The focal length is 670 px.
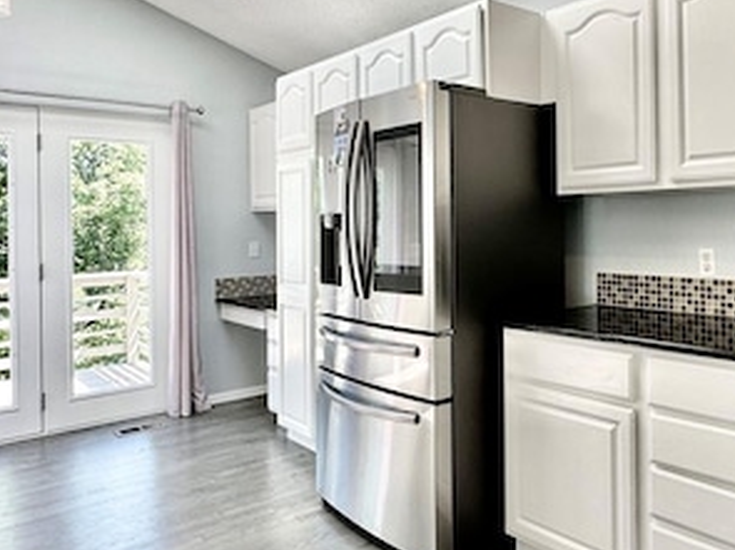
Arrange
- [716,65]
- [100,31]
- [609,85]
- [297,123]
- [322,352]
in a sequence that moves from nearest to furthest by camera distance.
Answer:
1. [716,65]
2. [609,85]
3. [322,352]
4. [297,123]
5. [100,31]

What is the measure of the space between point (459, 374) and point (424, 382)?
0.45 feet

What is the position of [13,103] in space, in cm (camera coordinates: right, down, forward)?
(-212, -110, 458)

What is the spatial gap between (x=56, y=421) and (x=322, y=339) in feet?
8.10

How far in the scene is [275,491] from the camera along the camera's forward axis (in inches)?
142

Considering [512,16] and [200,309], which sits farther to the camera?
[200,309]

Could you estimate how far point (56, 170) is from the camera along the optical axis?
4790 mm

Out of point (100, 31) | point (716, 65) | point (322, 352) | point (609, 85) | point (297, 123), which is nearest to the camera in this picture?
point (716, 65)

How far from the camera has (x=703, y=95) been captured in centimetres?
205

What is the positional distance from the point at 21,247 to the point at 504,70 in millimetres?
3456

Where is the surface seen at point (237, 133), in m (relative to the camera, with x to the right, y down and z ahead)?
(-0.93, -1.11, 5.33)

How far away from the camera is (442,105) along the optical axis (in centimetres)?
249

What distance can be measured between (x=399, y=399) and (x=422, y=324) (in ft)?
1.11

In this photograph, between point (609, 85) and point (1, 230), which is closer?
point (609, 85)

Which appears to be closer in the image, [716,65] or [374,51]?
[716,65]

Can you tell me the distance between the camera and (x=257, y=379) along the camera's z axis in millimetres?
5606

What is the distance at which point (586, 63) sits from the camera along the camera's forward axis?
2.48 meters

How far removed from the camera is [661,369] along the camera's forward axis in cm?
198

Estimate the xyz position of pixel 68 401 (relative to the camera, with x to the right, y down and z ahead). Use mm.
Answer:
(-1873, 800, 4914)

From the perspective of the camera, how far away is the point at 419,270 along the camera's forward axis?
2617 mm

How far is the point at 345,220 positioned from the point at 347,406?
82 cm

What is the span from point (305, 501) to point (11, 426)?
2.29m

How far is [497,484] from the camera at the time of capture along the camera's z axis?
8.97 ft
